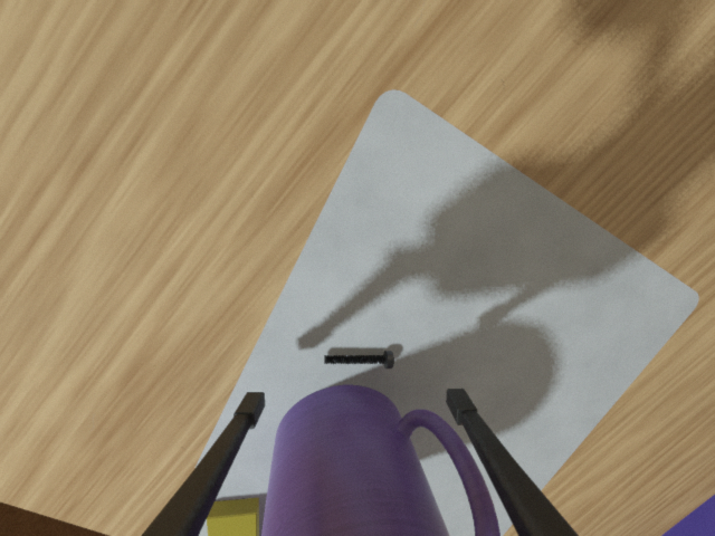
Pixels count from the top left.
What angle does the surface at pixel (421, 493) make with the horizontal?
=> 88 deg
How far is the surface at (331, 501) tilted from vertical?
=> 1 deg
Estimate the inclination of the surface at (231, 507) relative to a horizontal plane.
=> 90 deg
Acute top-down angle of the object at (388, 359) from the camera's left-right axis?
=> 6 deg
